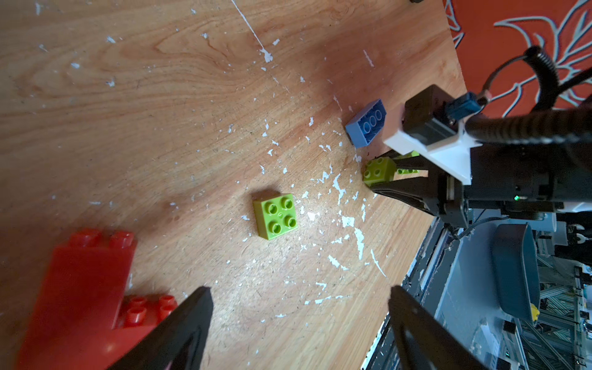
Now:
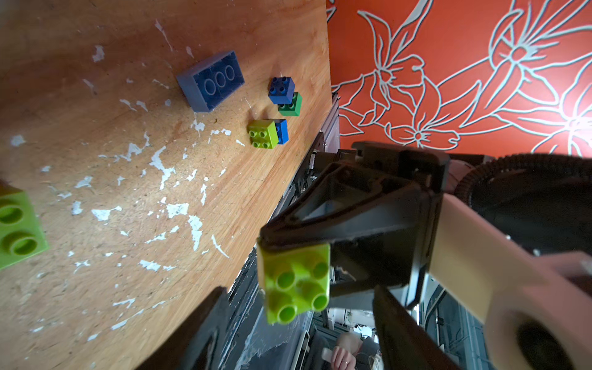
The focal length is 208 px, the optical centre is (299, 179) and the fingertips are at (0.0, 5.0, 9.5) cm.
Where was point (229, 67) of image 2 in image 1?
[378, 111]
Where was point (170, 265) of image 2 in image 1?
[345, 266]
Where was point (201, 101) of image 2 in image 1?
[362, 138]
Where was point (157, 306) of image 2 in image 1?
[338, 298]
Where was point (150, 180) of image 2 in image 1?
[332, 197]
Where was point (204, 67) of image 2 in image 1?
[362, 116]
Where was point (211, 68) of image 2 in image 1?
[366, 115]
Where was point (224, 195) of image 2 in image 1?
[378, 215]
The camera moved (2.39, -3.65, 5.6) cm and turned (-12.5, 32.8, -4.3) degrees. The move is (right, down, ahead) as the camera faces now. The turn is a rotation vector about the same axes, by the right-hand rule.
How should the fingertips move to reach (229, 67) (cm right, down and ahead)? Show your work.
In image 1: (378, 111)
Lens distortion: small
Corrected for the turn = (378, 111) rotated by (12.5, -32.8, 4.3) degrees = (263, 63)
Shift in x = 263 - 229 = 34 px
Pixels from centre = 263 - 299 = -36 px
Depth = (focal length * move right - pixels from centre * move ahead) / shift = (208 * 2.39 - (-36) * 5.6) / 34 = (497.12 - (-201.6)) / 34 = 698.72 / 34 = 20.6 cm
Right of the camera ~ -6.9 cm
Down from the camera ~ -10.4 cm
From the fingertips = (right, down, depth) - fingertips = (-6.9, -10.4, 20.6) - (0.0, 5.0, 9.5) = (-6.9, -15.4, 11.1) cm
Would closing now pinch that exact spot? no
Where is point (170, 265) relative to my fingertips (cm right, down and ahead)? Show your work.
In image 1: (345, 266)
Lens distortion: small
Corrected for the turn = (345, 266) rotated by (12.5, -32.8, 4.3) degrees = (217, 217)
Shift in y = 217 - 265 = -48 px
Pixels from centre = 217 - 179 = 38 px
Depth = (focal length * move down - pixels from centre * move ahead) / shift = (208 * (-3.65) - 38 * 5.6) / (-48) = (-759.2 - 212.8) / (-48) = -972 / (-48) = 20.2 cm
Right of the camera ~ -12.6 cm
Down from the camera ~ 7.9 cm
From the fingertips = (right, down, depth) - fingertips = (-12.6, 7.9, 20.2) - (0.0, 5.0, 9.5) = (-12.6, 2.9, 10.7) cm
Would closing now pinch that exact spot? no
